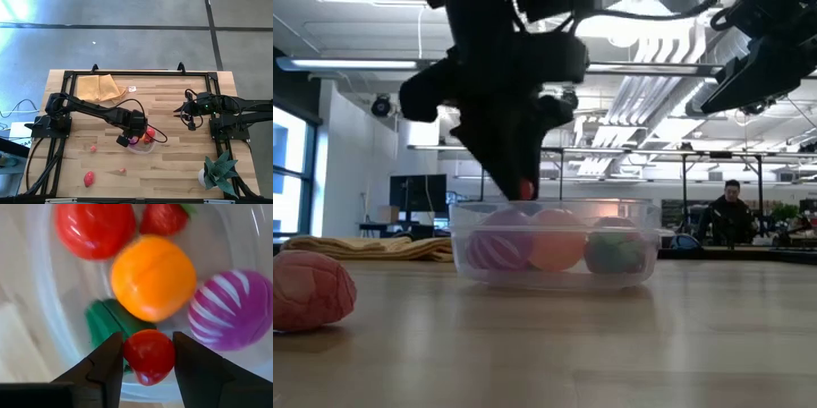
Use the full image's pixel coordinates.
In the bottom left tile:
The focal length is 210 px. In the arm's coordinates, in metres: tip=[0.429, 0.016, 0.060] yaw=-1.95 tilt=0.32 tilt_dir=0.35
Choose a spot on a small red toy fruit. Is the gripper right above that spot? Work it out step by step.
Small red toy fruit: pixel (149, 357)
Going straight down, the gripper lands at: (151, 342)
Offset right in the picture ≈ 0.001 m
Offset up in the picture ≈ -0.001 m
Picture right, in the arm's axes = (cos(yaw), sin(yaw)) = (cos(-1.95), sin(-1.95)) = (-0.370, -0.929)
Picture up, in the arm's axes = (-sin(yaw), cos(yaw)) = (0.929, -0.370)
Move = offset right × picture right + offset up × picture up = 0.001 × (-0.370, -0.929) + (-0.001) × (0.929, -0.370) = (-0.001, -0.001) m
Goal = tip + move = (0.429, 0.016) + (-0.001, -0.001) = (0.428, 0.015) m
Distance to move = √((-0.001)² + (-0.001)²) = 0.001 m
Lined up (within 0.02 m)? 0.001 < 0.02, so yes
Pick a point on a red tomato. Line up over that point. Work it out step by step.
Red tomato: pixel (94, 222)
Going straight down, the gripper lands at: (151, 342)
Offset right in the picture ≈ -0.039 m
Offset up in the picture ≈ 0.070 m
Picture right, in the arm's axes = (cos(yaw), sin(yaw)) = (cos(-1.95), sin(-1.95)) = (-0.370, -0.929)
Picture up, in the arm's axes = (-sin(yaw), cos(yaw)) = (0.929, -0.370)
Move = offset right × picture right + offset up × picture up = -0.039 × (-0.370, -0.929) + 0.070 × (0.929, -0.370) = (0.079, 0.010) m
Goal = tip + move = (0.429, 0.016) + (0.079, 0.010) = (0.508, 0.026) m
Distance to move = √(0.079² + 0.010²) = 0.080 m
Lined up before moving (within 0.02 m)? 0.080 ≥ 0.02, so no
